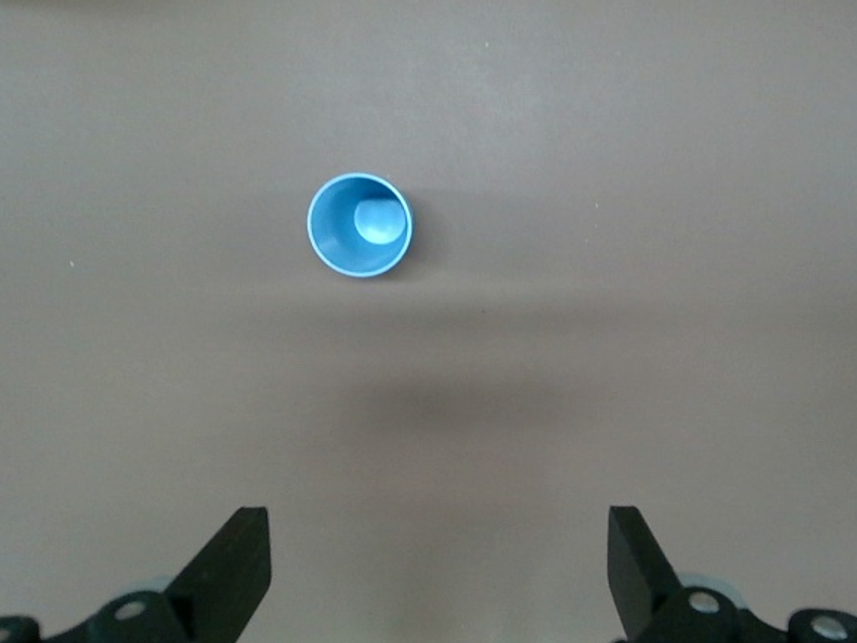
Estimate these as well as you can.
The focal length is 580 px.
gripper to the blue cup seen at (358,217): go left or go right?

left

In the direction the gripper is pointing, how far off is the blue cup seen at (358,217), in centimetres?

38.2

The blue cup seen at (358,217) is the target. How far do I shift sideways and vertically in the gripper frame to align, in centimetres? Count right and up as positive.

-10.0, 10.8

